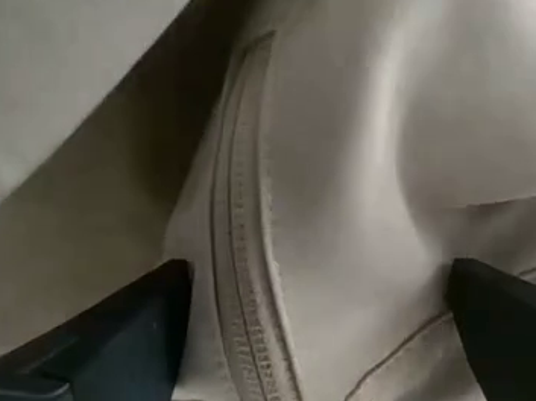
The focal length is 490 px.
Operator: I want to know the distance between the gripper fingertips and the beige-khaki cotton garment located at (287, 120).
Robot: 38 millimetres, roughly.
